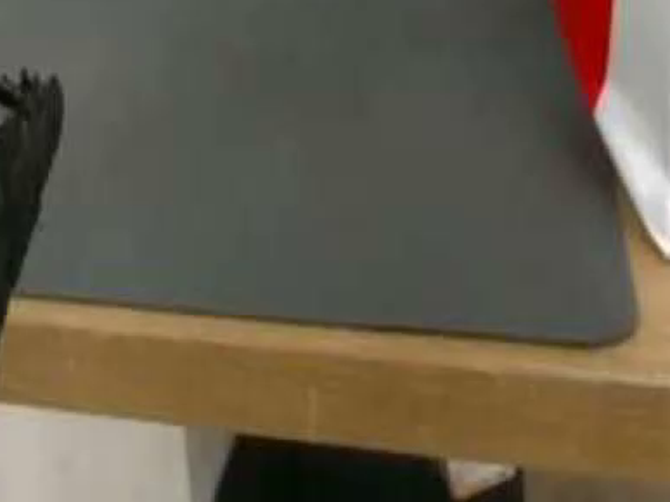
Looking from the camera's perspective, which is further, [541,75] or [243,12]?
[243,12]

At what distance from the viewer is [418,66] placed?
363mm

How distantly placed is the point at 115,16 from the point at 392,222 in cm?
24.8

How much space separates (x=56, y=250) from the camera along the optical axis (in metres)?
0.259

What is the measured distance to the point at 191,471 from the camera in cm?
120.7

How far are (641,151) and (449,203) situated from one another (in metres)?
0.060

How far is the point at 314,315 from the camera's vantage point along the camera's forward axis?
0.225m

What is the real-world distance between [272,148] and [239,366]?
0.325ft

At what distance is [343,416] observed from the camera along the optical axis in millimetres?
218

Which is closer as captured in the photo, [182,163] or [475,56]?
[182,163]

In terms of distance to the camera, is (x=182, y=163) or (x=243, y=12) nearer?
(x=182, y=163)

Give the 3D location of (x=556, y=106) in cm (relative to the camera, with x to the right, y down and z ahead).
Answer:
(8.6, -4.2, 32.3)

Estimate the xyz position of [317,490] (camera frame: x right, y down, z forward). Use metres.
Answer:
(-0.026, 0.272, 1.347)

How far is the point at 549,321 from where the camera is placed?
21.4cm

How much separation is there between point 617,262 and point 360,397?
0.077 meters

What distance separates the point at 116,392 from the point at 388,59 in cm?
18.7

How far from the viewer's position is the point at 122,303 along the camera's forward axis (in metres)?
0.235

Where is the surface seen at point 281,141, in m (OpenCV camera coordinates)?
(-0.020, -0.031, 0.312)

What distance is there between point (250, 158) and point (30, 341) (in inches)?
3.79

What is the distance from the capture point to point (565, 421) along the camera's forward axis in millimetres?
203

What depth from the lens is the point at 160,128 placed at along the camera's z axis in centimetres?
32.6
